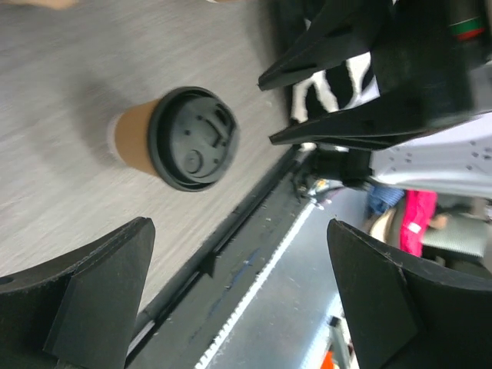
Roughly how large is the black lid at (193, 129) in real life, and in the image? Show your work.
Actual size: about 8.6 cm
Opposite edges: (193, 87), (193, 191)
Size in pixels = 191 - 87 = 104 px
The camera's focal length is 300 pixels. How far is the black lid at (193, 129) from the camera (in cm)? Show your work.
Depth = focal length * actual size / size in pixels = 300 * 8.6 / 104 = 24.8 cm
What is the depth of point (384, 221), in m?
0.963
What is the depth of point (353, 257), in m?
0.112
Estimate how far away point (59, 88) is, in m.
0.256
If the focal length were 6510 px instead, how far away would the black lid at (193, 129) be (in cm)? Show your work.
Depth = focal length * actual size / size in pixels = 6510 * 8.6 / 104 = 538.3 cm
